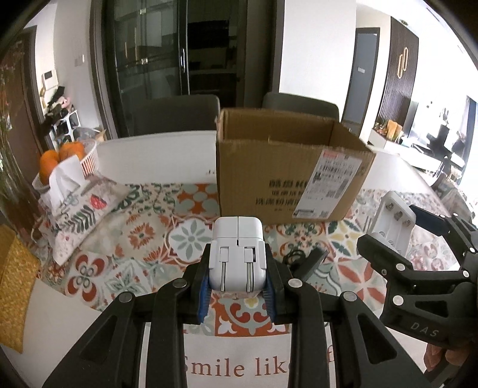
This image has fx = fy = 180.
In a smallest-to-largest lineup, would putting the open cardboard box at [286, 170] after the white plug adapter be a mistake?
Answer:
no
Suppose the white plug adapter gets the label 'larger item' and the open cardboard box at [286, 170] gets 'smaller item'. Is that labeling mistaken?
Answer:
yes
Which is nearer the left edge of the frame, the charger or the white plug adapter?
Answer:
the white plug adapter
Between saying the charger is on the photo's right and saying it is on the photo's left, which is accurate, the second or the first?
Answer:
the first
